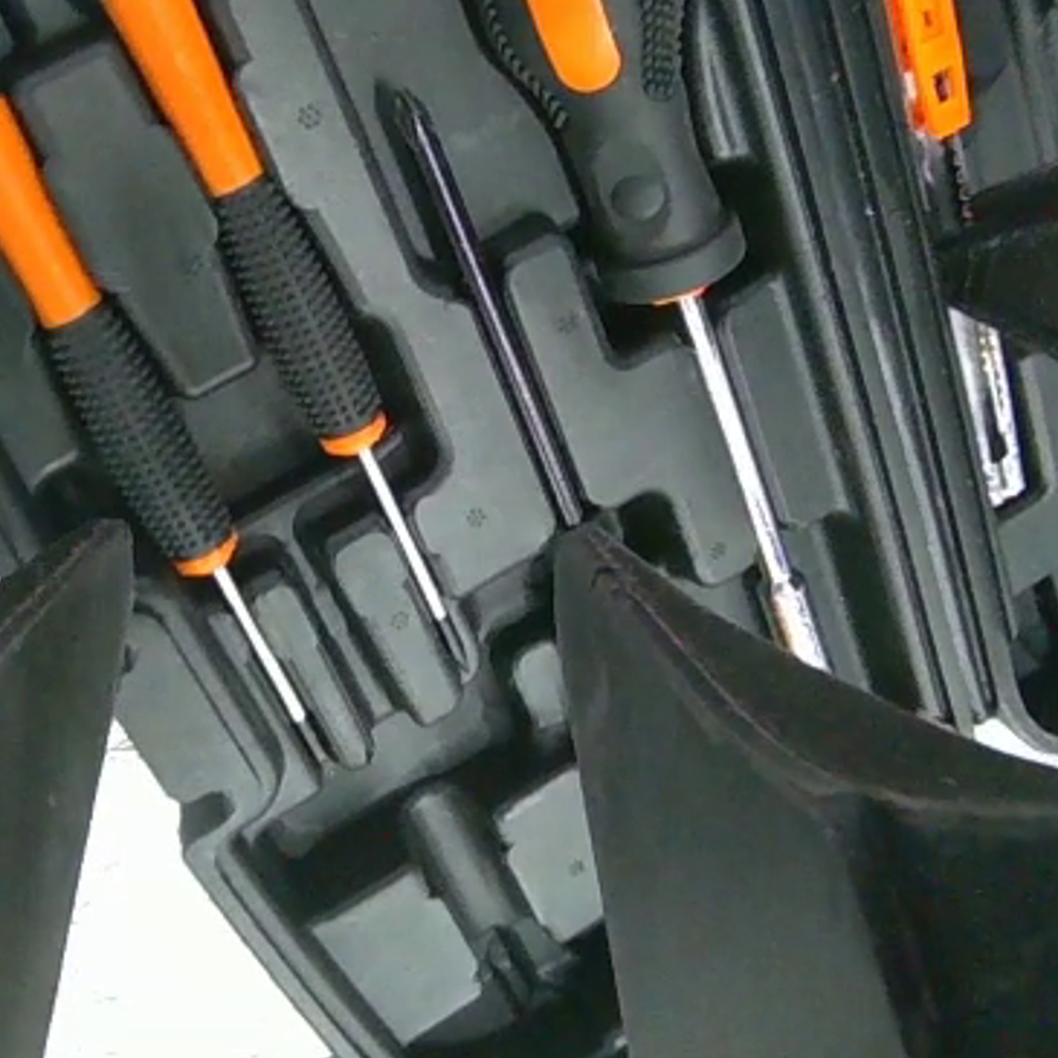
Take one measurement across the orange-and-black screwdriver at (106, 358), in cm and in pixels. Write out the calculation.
Actual size: about 1.3 cm
Endpoints: (61, 382), (138, 343)
Size in pixels = sqrt((138 - 61)^2 + (382 - 343)^2) = 86 px
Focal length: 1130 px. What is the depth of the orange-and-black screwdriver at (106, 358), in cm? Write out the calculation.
Distance = focal length * actual size / size in pixels = 1130 * 1.3 / 86 = 17.1 cm
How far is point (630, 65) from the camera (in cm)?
17.4
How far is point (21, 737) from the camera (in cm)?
10.2
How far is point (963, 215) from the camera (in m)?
0.20
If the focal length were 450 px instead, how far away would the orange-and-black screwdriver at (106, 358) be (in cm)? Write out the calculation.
Distance = focal length * actual size / size in pixels = 450 * 1.3 / 86 = 6.8 cm
